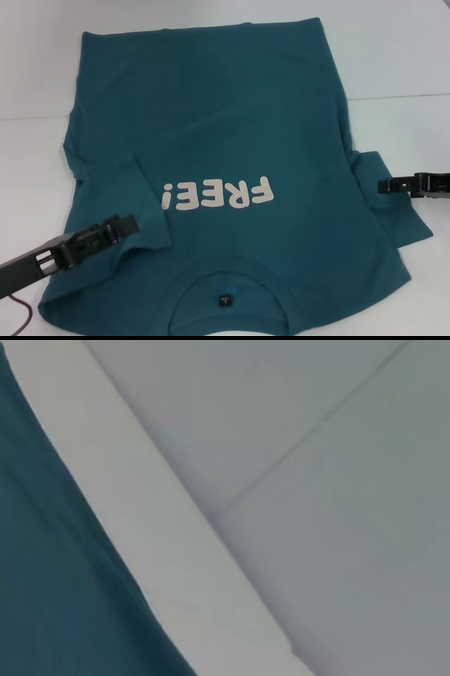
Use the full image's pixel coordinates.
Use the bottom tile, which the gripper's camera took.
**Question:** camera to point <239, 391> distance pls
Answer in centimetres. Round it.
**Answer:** 112

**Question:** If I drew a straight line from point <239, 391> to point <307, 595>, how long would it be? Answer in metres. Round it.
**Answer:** 0.26

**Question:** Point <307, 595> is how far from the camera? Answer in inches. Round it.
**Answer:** 40

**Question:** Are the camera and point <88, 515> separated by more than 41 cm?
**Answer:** Yes.

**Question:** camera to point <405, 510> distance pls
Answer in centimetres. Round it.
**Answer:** 98

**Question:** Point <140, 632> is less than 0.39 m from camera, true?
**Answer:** No.

